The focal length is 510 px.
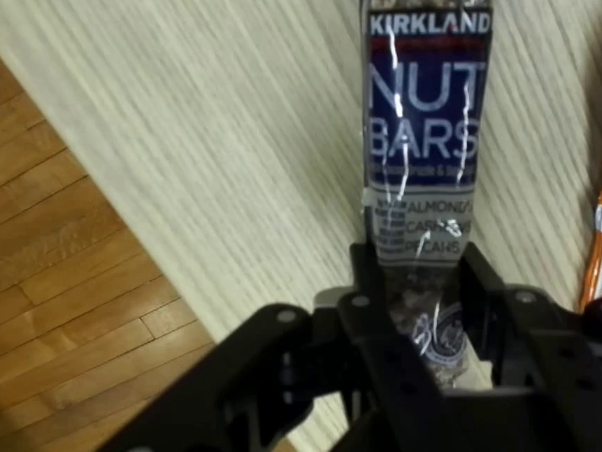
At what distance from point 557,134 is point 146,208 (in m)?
0.149

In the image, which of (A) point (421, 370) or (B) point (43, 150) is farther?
(B) point (43, 150)

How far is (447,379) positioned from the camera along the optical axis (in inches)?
6.71

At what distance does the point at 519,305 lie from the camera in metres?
0.123

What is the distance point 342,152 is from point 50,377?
117.4 cm

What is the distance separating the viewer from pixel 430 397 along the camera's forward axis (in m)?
0.087

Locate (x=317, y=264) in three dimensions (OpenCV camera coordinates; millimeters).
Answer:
(7, 15, 196)

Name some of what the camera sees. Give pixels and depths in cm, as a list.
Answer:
- nut bar (424, 129): 13.9 cm

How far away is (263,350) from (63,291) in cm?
106.7

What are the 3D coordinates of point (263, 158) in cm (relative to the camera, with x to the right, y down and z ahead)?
(-1.3, -2.4, 18.4)

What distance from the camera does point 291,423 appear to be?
121mm

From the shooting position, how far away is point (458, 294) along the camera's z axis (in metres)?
0.159

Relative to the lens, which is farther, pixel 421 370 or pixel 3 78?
pixel 3 78

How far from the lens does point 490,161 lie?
0.578 feet

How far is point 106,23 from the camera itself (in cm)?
17.3

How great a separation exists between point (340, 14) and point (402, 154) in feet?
0.179

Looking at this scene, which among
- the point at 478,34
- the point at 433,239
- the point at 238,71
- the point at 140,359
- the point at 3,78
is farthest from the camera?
the point at 140,359

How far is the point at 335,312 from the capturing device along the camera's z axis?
13.2 centimetres
